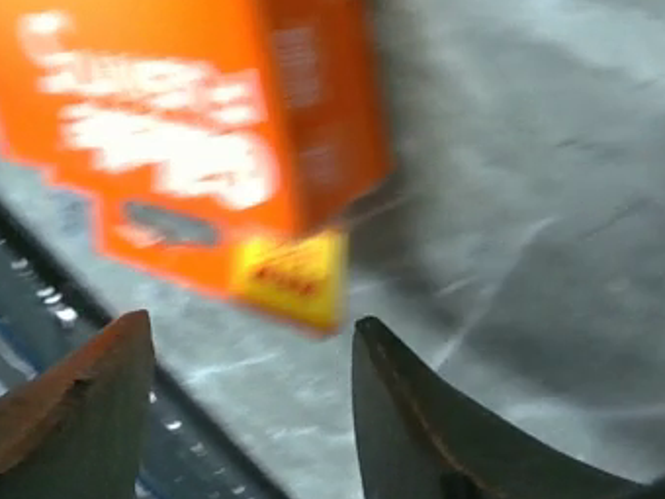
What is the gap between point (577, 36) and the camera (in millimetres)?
108

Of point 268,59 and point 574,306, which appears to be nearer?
point 268,59

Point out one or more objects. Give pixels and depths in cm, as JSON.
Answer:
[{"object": "pack", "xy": [143, 6], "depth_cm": 12.2}]

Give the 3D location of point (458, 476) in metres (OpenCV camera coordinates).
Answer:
(0.012, 0.022, 0.075)

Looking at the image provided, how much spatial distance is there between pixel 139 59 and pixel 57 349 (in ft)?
0.669

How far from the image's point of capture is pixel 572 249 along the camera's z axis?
12.8 centimetres

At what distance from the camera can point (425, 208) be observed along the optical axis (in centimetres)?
14.3

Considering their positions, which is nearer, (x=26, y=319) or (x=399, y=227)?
(x=399, y=227)

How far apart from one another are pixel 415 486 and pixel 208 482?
0.701ft

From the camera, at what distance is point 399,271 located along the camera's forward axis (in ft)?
0.512

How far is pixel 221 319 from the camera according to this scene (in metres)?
0.212

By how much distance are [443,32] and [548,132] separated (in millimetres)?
22

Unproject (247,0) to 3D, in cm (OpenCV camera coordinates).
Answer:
(-1.2, -3.5, 10.7)

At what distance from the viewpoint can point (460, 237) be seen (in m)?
0.142

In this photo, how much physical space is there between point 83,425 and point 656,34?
90 millimetres

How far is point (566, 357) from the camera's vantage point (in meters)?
0.141

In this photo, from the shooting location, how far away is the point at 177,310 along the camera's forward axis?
22.6 cm

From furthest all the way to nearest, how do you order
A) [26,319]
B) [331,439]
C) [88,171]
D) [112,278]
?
1. [26,319]
2. [112,278]
3. [331,439]
4. [88,171]
